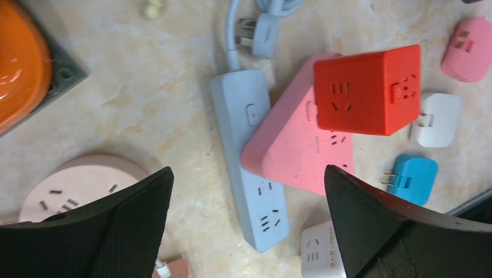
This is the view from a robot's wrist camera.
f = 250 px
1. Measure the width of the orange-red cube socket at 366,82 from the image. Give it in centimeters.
approx. 8.0 centimeters
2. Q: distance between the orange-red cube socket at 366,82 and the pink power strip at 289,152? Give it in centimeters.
approx. 7.7 centimeters
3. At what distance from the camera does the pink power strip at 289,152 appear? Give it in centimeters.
approx. 20.6 centimeters
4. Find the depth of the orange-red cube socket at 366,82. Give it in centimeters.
approx. 17.4 centimeters
